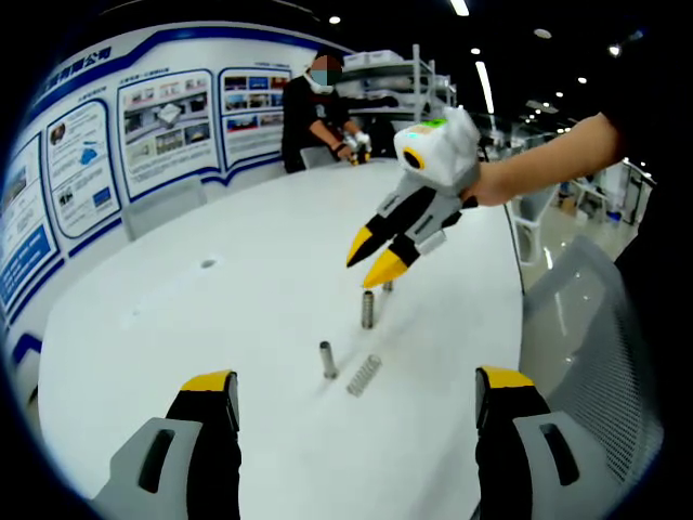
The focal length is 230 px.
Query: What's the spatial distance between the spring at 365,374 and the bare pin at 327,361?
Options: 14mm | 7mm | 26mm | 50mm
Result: 50mm
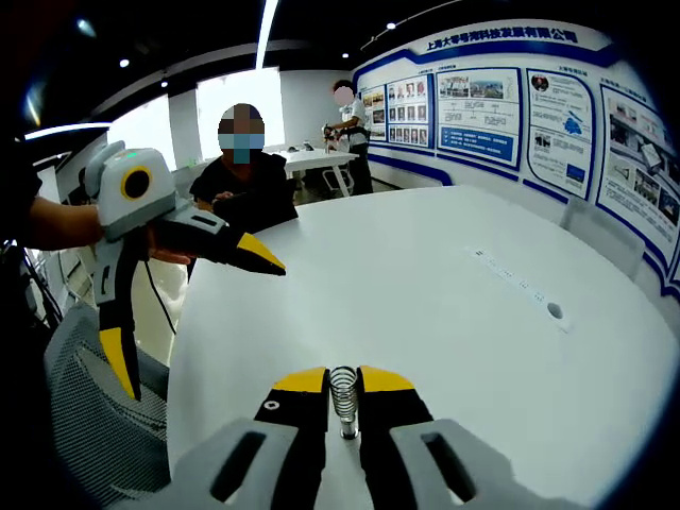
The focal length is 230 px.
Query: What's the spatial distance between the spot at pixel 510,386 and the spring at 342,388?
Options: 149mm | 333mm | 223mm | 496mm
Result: 223mm
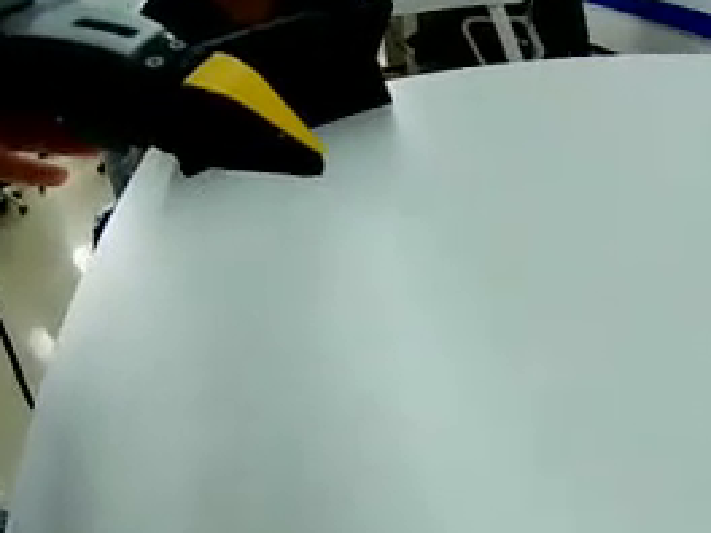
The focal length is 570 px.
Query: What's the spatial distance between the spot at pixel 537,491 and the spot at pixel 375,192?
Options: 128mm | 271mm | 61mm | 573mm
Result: 271mm
